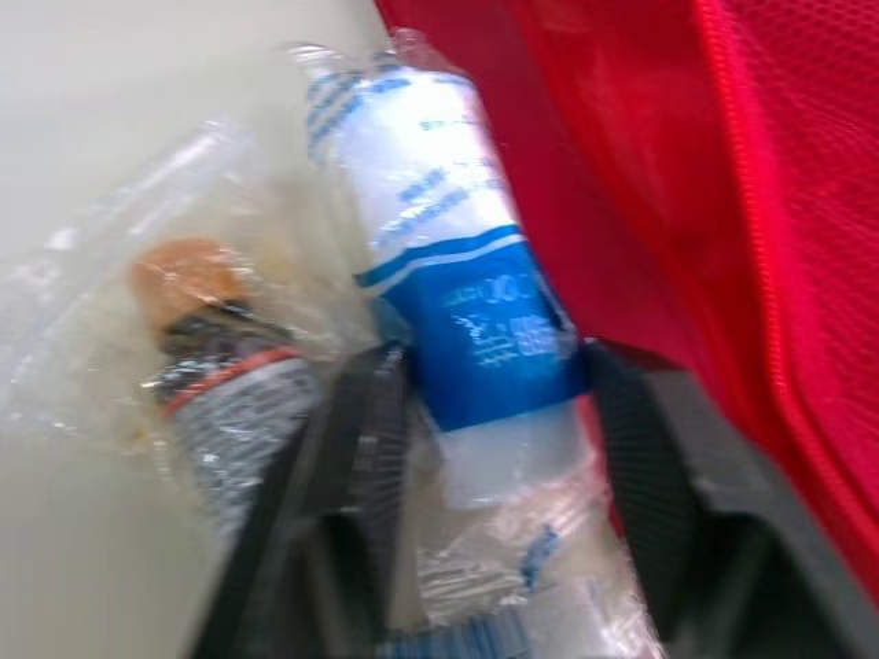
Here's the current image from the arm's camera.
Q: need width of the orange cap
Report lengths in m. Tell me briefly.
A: The orange cap is approximately 0.020 meters in width.
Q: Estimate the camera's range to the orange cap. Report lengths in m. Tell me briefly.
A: In this image, the depth of the orange cap is roughly 0.108 meters.
